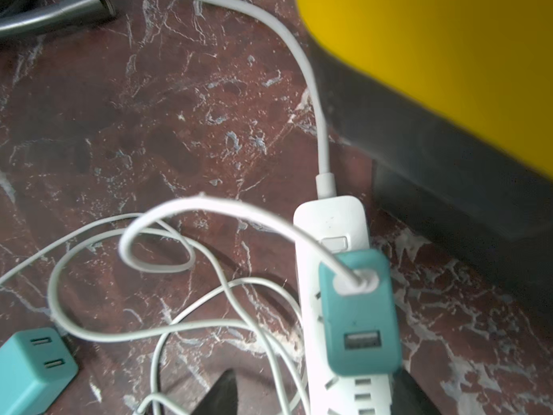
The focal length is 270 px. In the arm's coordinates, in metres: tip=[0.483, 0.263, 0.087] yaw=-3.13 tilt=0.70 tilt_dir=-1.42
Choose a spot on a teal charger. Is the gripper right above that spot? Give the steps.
Teal charger: at (360, 317)
Spot straight below the gripper: (323, 356)
Offset right in the image ≈ 0.016 m
Offset up in the image ≈ 0.022 m
Image right, in the arm's axes = (cos(yaw), sin(yaw)) = (cos(-3.13), sin(-3.13)) = (-1.000, -0.012)
Image up, in the arm's axes = (-sin(yaw), cos(yaw)) = (0.012, -1.000)
Move = offset right × image right + offset up × image up = 0.016 × (-1.000, -0.012) + 0.022 × (0.012, -1.000) = (-0.016, -0.022) m
New position = tip + move = (0.483, 0.263) + (-0.016, -0.022) = (0.467, 0.241) m
Distance to move = √((-0.016)² + (-0.022)²) = 0.027 m
Lined up (within 0.02 m)? 0.027 ≥ 0.02, so no
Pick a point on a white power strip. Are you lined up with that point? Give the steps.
White power strip: at (344, 408)
Spot straight below the gripper: (323, 356)
Offset right in the image ≈ 0.010 m
Offset up in the image ≈ -0.021 m
Image right, in the arm's axes = (cos(yaw), sin(yaw)) = (cos(-3.13), sin(-3.13)) = (-1.000, -0.012)
Image up, in the arm's axes = (-sin(yaw), cos(yaw)) = (0.012, -1.000)
Move = offset right × image right + offset up × image up = 0.010 × (-1.000, -0.012) + (-0.021) × (0.012, -1.000) = (-0.010, 0.021) m
New position = tip + move = (0.483, 0.263) + (-0.010, 0.021) = (0.473, 0.284) m
Distance to move = √((-0.010)² + 0.021²) = 0.023 m
Lined up (within 0.02 m)? 0.023 ≥ 0.02, so no
